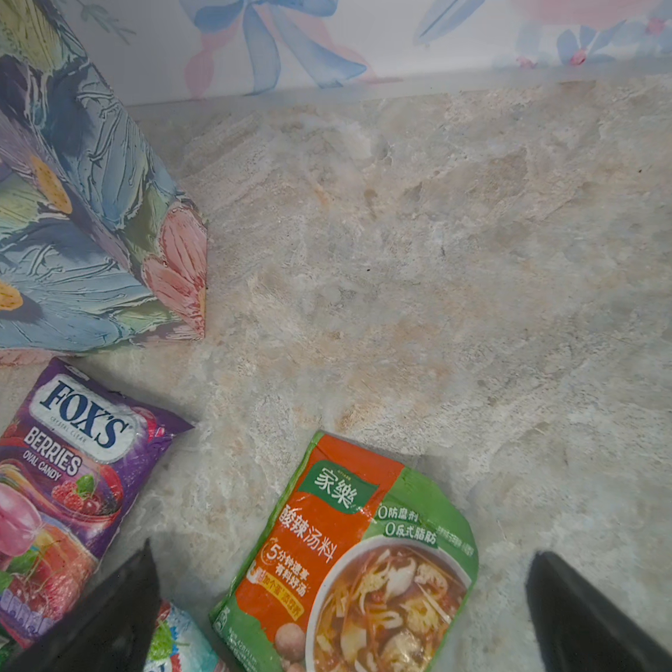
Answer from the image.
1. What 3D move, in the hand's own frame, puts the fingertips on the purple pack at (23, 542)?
left by 20.5 cm / down by 13.0 cm / forward by 11.4 cm
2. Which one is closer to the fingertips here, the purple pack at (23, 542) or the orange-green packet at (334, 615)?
orange-green packet
